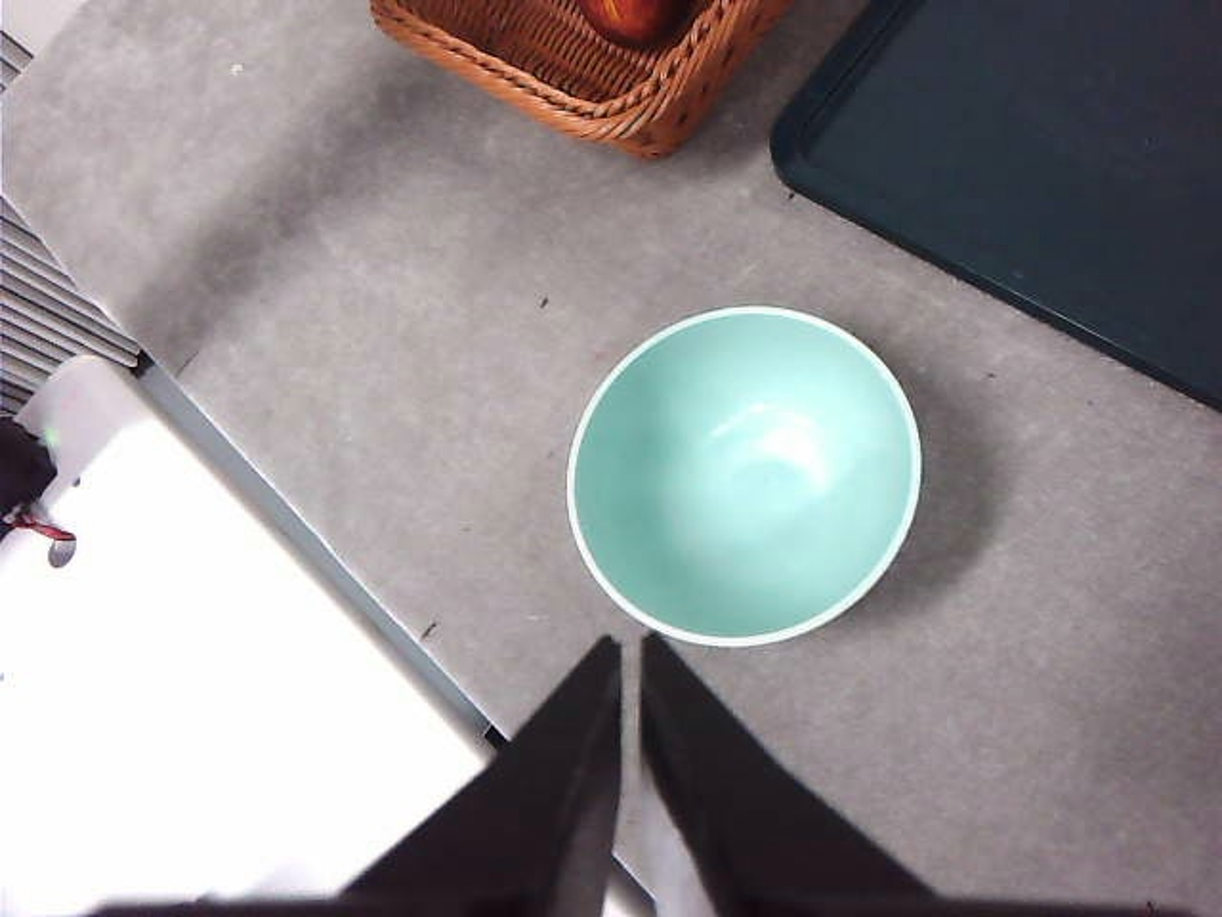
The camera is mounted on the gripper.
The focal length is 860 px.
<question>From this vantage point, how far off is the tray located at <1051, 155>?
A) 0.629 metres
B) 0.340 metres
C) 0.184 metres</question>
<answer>B</answer>
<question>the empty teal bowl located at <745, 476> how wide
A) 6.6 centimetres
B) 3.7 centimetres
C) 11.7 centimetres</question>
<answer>C</answer>
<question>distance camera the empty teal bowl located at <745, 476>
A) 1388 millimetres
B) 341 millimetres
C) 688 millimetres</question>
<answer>B</answer>
